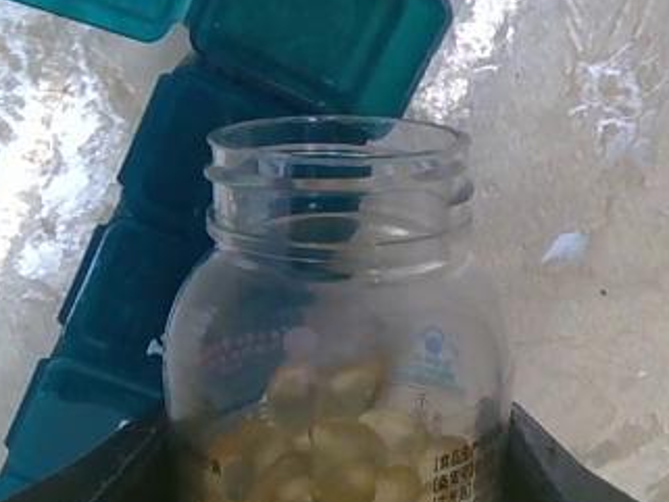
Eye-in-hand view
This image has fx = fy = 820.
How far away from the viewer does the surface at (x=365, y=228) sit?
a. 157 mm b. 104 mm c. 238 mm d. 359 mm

b. 104 mm

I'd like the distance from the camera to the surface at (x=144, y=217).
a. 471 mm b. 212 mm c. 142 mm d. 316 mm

c. 142 mm

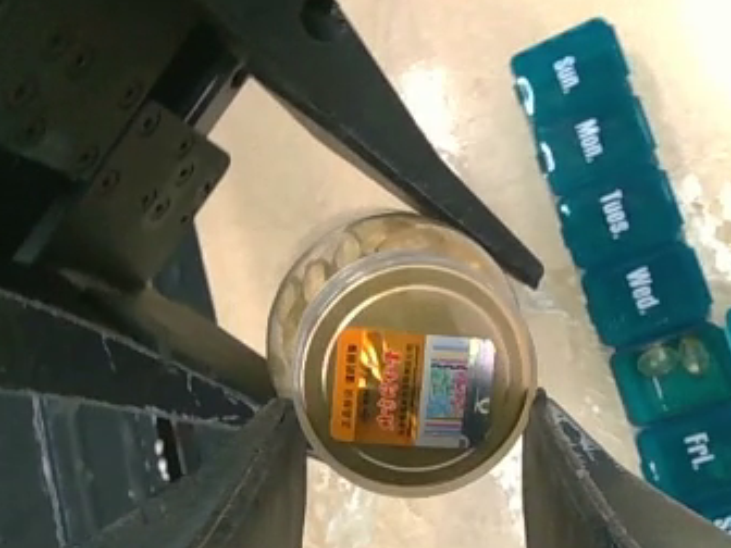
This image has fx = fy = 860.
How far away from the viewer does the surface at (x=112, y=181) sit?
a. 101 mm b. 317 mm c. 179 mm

c. 179 mm

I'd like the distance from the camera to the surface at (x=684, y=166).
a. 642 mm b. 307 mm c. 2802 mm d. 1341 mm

b. 307 mm

